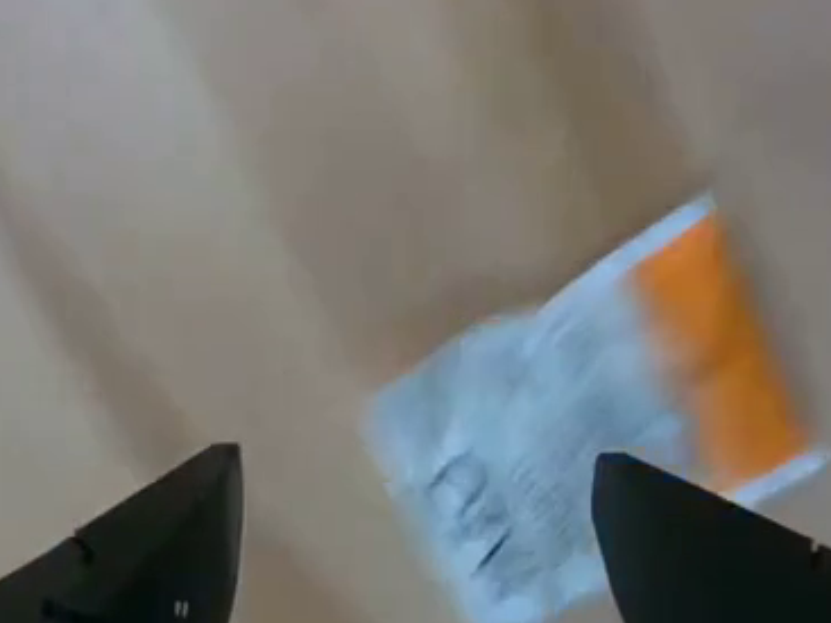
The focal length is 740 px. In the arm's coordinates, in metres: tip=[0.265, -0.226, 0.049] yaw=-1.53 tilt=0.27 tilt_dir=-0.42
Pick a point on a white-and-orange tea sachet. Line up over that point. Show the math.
White-and-orange tea sachet: pixel (594, 417)
Spot straight below the gripper: (387, 427)
Error right in the image ≈ 0.043 m
Error up in the image ≈ 0.001 m
Image right, in the arm's axes = (cos(yaw), sin(yaw)) = (cos(-1.53), sin(-1.53)) = (0.041, -0.999)
Image up, in the arm's axes = (-sin(yaw), cos(yaw)) = (0.999, 0.041)
Move = error right · image right + error up · image up = 0.043 · (0.041, -0.999) + 0.001 · (0.999, 0.041) = (0.003, -0.043) m
Target = tip + move = (0.265, -0.226) + (0.003, -0.043) = (0.268, -0.269) m
Distance to move = √(0.003² + (-0.043)²) = 0.043 m
Already lined up (within 0.02 m)? 0.043 ≥ 0.02, so no
